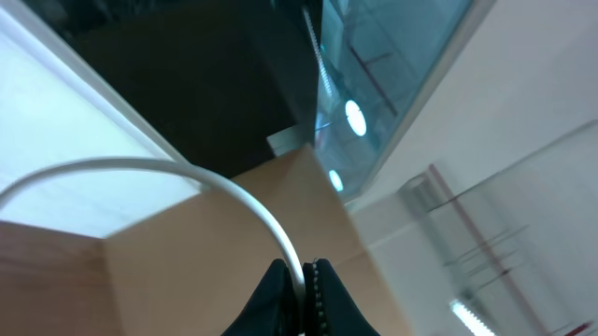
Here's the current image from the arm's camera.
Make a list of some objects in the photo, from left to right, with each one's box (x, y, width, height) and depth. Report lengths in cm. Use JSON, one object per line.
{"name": "white panel", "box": [0, 34, 196, 203], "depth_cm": 49.0}
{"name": "brown board", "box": [0, 221, 122, 115], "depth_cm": 72.5}
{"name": "white panel", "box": [350, 195, 63, 52], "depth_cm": 353.8}
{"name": "white panel", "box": [354, 0, 244, 208], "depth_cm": 122.2}
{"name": "white panel", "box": [370, 225, 100, 111], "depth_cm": 336.0}
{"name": "white panel", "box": [482, 124, 116, 200], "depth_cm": 228.4}

